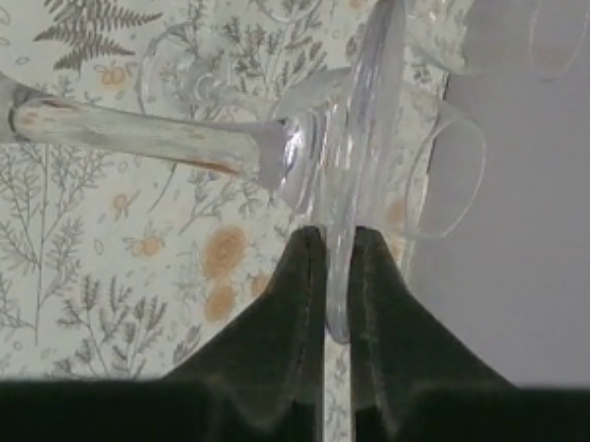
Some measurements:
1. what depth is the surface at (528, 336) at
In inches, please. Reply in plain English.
The depth of the surface at (528, 336) is 27.0 inches.
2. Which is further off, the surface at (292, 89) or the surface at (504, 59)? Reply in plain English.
Of the surface at (292, 89) and the surface at (504, 59), the more remote from the camera is the surface at (292, 89).
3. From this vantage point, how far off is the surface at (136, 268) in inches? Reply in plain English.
The camera sees the surface at (136, 268) at a depth of 19.7 inches.
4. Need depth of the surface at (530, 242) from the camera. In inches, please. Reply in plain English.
Seen from the camera, the surface at (530, 242) lies at a depth of 26.5 inches.
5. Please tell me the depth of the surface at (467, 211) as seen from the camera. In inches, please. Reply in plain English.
The surface at (467, 211) has a depth from the camera of 27.4 inches.
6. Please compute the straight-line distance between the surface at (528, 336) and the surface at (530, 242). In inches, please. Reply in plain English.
The surface at (528, 336) and the surface at (530, 242) are 3.3 inches apart.
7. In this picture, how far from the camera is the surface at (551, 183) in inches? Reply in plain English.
The image puts the surface at (551, 183) at a depth of 25.6 inches.
